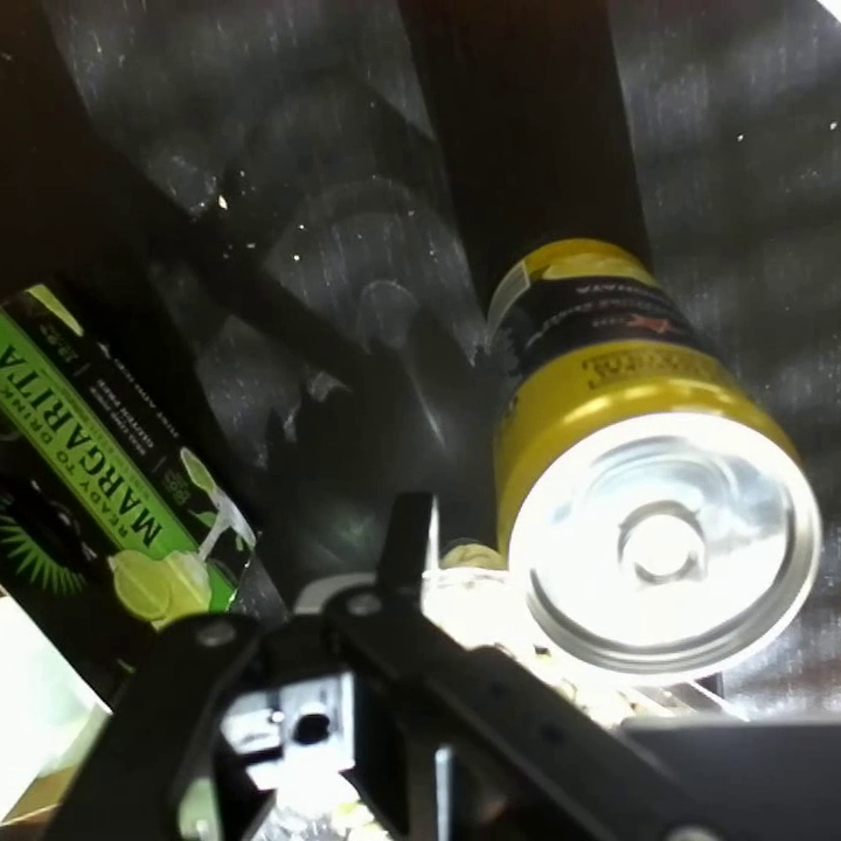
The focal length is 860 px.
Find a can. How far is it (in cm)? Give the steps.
Pixel: (658, 518)
Edges: (508, 567), (731, 378)
Size in the image = √((731 - 508)² + (567 - 378)²) = 292 px
Real size ≈ 5.4 cm
Depth = focal length × real size / size in the image = 860 × 5.4 / 292 = 15.9 cm
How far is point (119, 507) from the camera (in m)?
0.244
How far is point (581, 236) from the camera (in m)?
0.277
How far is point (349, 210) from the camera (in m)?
0.273
